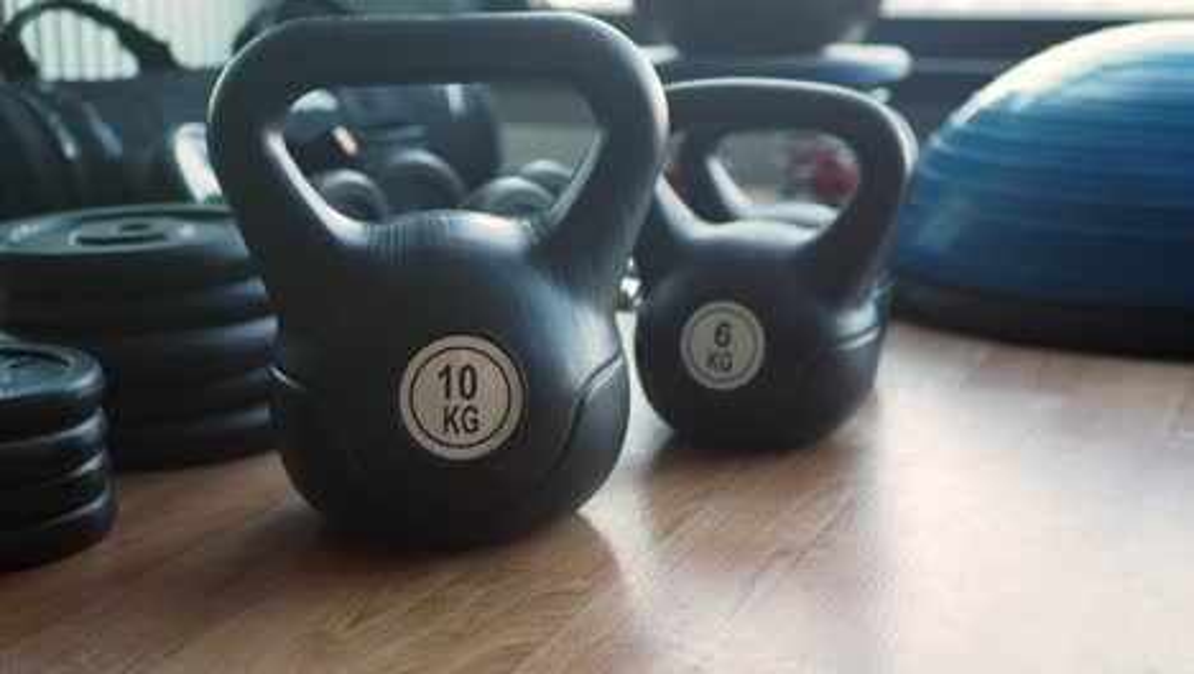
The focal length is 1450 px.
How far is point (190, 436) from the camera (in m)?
0.826
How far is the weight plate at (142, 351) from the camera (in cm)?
80.4
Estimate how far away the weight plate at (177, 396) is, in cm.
81.9
